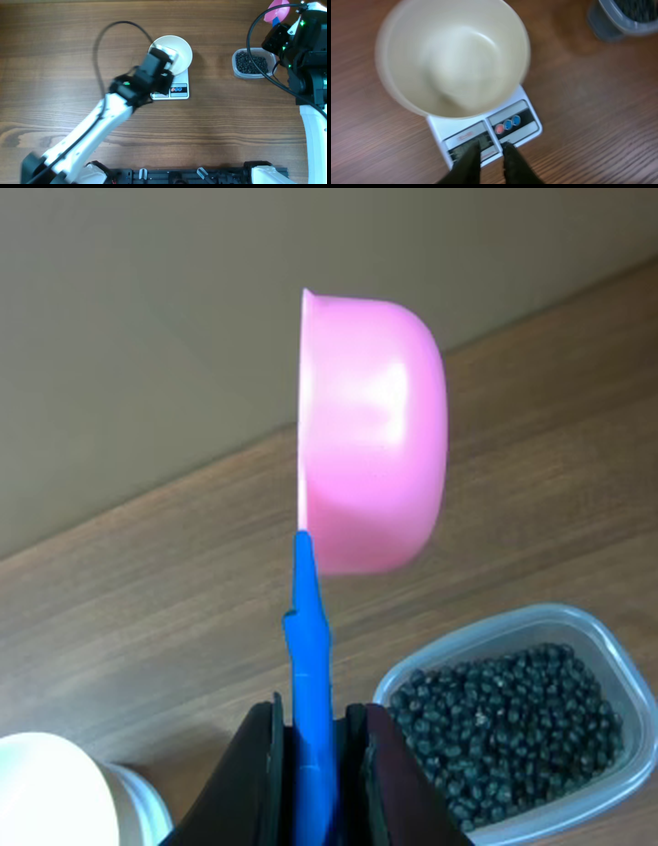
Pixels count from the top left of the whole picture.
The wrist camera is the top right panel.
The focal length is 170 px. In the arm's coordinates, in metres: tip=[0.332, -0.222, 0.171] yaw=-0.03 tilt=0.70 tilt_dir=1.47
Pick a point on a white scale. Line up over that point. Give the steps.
White scale: at (507, 125)
Going straight down, the gripper lands at: (487, 140)
Error right in the image ≈ 0.029 m
Error up in the image ≈ 0.022 m
Image right, in the arm's axes = (cos(yaw), sin(yaw)) = (cos(-0.03), sin(-0.03)) = (1.000, -0.030)
Image up, in the arm's axes = (-sin(yaw), cos(yaw)) = (0.030, 1.000)
Move = error right × image right + error up × image up = 0.029 × (1.000, -0.030) + 0.022 × (0.030, 1.000) = (0.030, 0.021) m
Goal = tip + move = (0.332, -0.222) + (0.030, 0.021) = (0.362, -0.201) m
Length of the move = √(0.030² + 0.021²) = 0.037 m
Lined up already (within 0.02 m)? 0.037 ≥ 0.02, so no
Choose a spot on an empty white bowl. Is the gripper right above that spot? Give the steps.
Empty white bowl: at (454, 56)
Going straight down, the gripper lands at: (487, 140)
Error right in the image ≈ -0.055 m
Error up in the image ≈ 0.123 m
Image right, in the arm's axes = (cos(yaw), sin(yaw)) = (cos(-0.03), sin(-0.03)) = (1.000, -0.030)
Image up, in the arm's axes = (-sin(yaw), cos(yaw)) = (0.030, 1.000)
Move = error right × image right + error up × image up = -0.055 × (1.000, -0.030) + 0.123 × (0.030, 1.000) = (-0.051, 0.125) m
Goal = tip + move = (0.332, -0.222) + (-0.051, 0.125) = (0.281, -0.097) m
Length of the move = √((-0.051)² + 0.125²) = 0.135 m
Lined up (within 0.02 m)? 0.135 ≥ 0.02, so no
